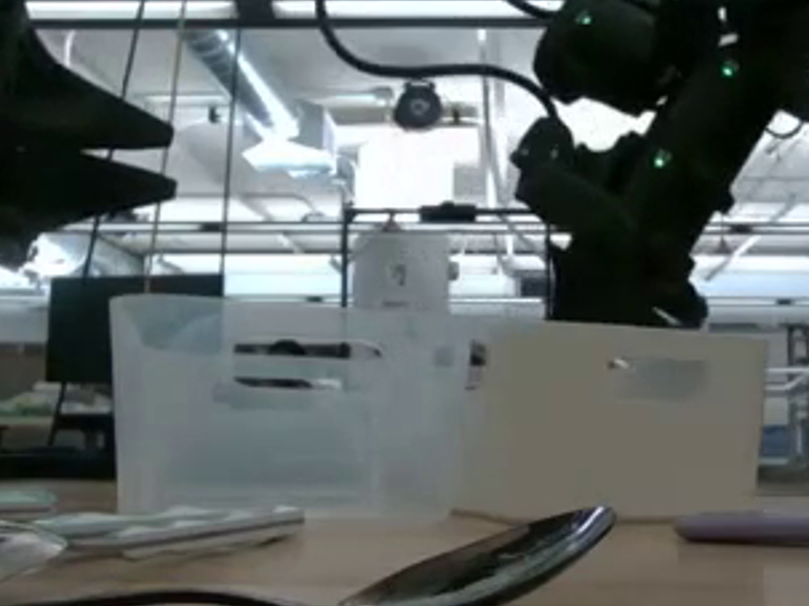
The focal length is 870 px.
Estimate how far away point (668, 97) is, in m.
0.47
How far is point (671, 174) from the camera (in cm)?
45.9
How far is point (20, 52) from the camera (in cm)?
38.4
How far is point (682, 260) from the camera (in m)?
0.48
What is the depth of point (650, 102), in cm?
49.8
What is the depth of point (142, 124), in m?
0.41
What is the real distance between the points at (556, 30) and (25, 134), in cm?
27.5
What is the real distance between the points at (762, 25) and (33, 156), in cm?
38.6
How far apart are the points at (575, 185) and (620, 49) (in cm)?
11.5
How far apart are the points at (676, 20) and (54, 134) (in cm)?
32.0
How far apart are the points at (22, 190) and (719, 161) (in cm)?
35.7
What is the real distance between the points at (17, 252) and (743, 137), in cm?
39.2
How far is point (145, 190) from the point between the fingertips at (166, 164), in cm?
2.5
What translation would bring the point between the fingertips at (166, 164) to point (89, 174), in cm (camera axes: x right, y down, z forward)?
-4.5, 0.3, 1.2
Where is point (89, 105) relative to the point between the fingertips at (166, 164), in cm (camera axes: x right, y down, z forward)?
-1.9, -1.8, -4.0
